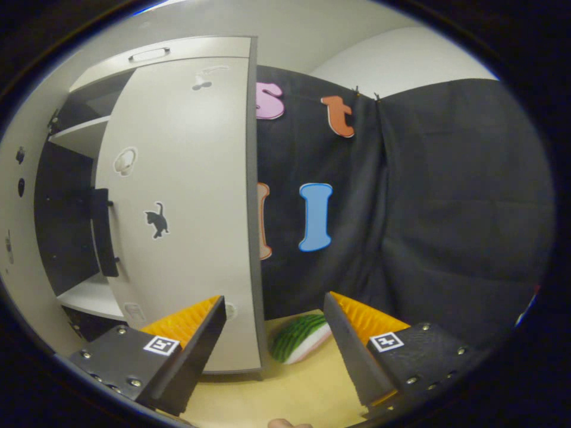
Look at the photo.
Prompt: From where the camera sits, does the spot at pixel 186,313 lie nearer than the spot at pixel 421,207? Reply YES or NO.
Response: YES

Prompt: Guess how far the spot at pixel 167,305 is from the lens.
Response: 235 mm

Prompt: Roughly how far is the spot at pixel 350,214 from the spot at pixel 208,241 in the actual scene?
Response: 674 mm

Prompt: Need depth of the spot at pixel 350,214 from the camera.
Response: 803 mm

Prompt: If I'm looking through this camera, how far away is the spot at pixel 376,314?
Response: 102 mm

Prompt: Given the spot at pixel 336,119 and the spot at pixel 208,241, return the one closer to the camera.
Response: the spot at pixel 208,241

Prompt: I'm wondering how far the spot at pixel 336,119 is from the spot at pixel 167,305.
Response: 952 mm

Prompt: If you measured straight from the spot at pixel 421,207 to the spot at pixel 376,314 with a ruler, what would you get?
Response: 823 mm

